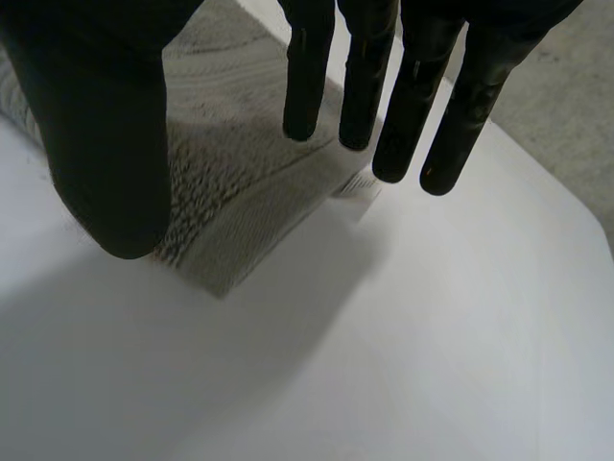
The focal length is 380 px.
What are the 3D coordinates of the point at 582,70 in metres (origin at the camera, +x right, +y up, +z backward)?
(0.379, 0.213, -0.508)

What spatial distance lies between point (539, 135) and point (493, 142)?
0.124 metres

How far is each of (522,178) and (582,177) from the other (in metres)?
0.172

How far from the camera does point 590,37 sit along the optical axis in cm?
49.2

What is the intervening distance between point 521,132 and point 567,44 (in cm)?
12.4

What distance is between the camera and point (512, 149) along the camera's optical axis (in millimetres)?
537

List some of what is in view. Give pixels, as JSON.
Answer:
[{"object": "small white tag", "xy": [357, 183]}]

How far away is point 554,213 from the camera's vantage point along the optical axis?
447 mm

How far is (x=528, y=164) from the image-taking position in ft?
1.736

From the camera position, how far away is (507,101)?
0.566m

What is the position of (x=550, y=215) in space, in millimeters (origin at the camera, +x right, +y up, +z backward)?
(285, 14, -433)

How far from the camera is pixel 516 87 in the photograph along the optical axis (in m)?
0.553

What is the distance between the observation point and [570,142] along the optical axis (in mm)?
550

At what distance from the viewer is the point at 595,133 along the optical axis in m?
0.531
